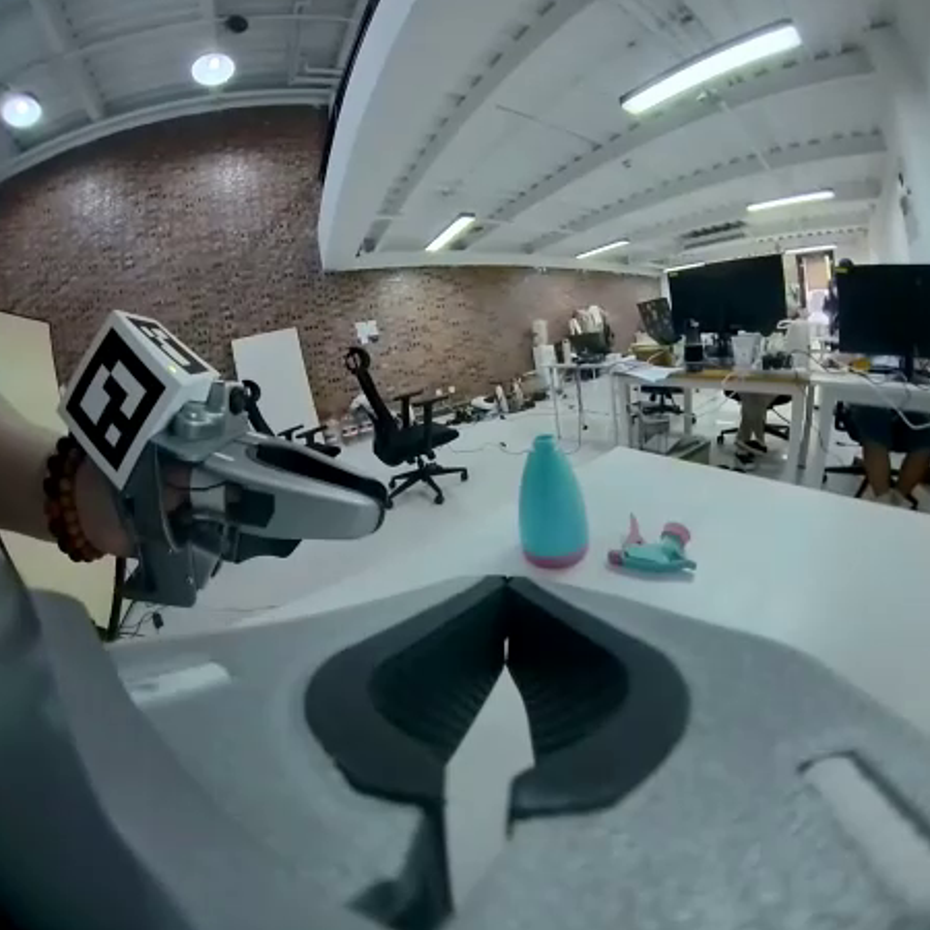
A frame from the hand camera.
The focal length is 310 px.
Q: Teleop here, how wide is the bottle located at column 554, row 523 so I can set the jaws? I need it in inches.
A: roughly 2.5 in
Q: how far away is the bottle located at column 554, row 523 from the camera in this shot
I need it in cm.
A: roughly 30.9 cm
